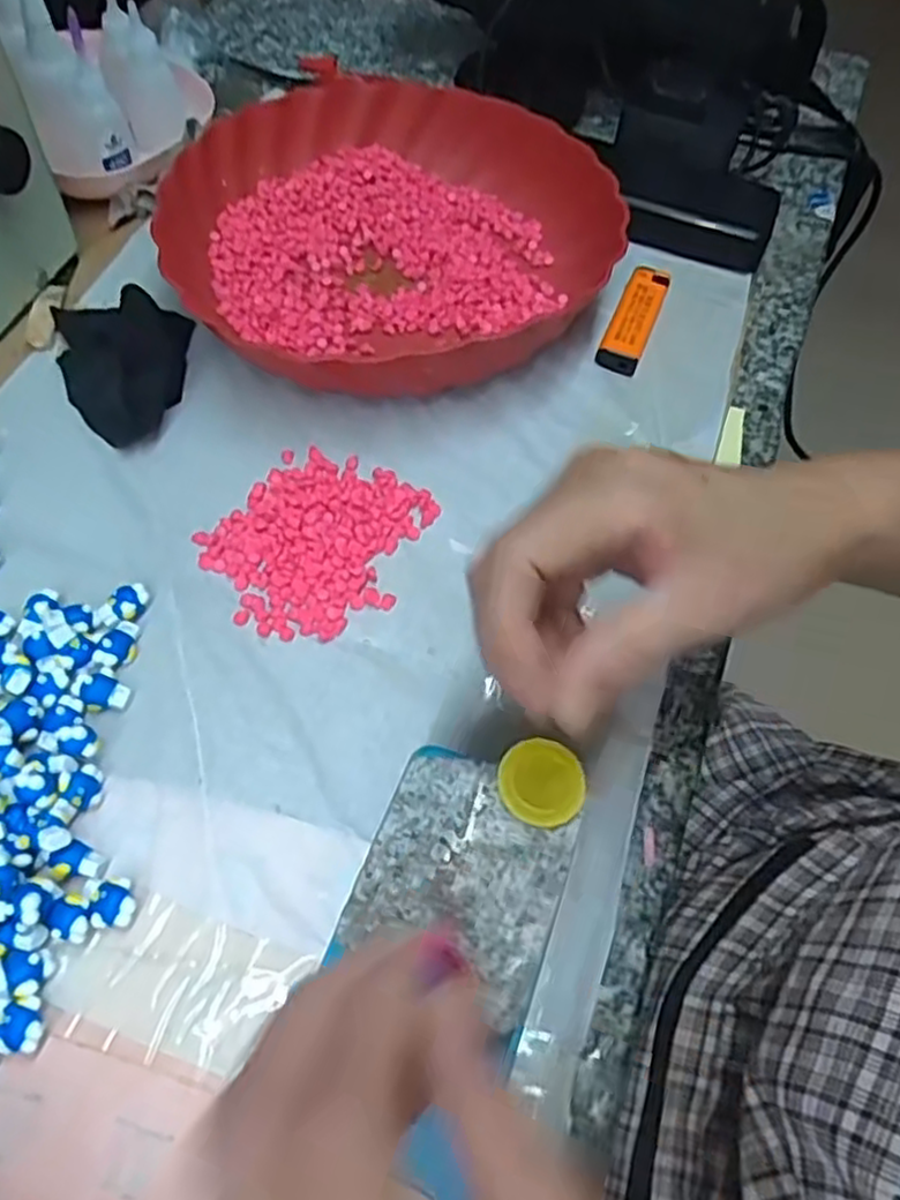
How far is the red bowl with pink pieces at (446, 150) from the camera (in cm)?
44.5
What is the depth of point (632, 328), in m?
0.438
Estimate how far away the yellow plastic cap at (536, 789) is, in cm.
26.3
